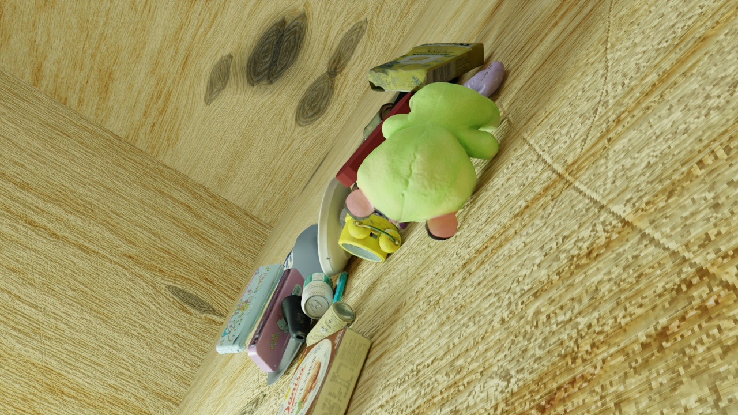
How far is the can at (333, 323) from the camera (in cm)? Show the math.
Opposite edges: (306, 339), (354, 313)
True size across the view ~ 8.1 cm
Apparent size = sqrt((354 - 306)**2 + (339 - 313)**2) = 55 px
Focal length ~ 530 px
Depth = focal length * true size / apparent size = 530 * 8.1 / 55 = 78.1 cm
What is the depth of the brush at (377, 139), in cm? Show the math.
Opposite edges: (413, 94), (341, 183)
True size across the view ~ 17.5 cm
Apparent size = sqrt((413 - 341)**2 + (183 - 94)**2) = 114 px
Depth = focal length * true size / apparent size = 530 * 17.5 / 114 = 81.4 cm
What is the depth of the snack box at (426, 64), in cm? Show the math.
Opposite edges: (369, 82), (483, 50)
True size across the view ~ 19.7 cm
Apparent size = sqrt((483 - 369)**2 + (82 - 50)**2) = 118 px
Depth = focal length * true size / apparent size = 530 * 19.7 / 118 = 88.5 cm
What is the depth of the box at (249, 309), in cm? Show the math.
Opposite edges: (295, 268), (257, 364)
True size across the view ~ 20.2 cm
Apparent size = sqrt((295 - 257)**2 + (364 - 268)**2) = 103 px
Depth = focal length * true size / apparent size = 530 * 20.2 / 103 = 103.9 cm
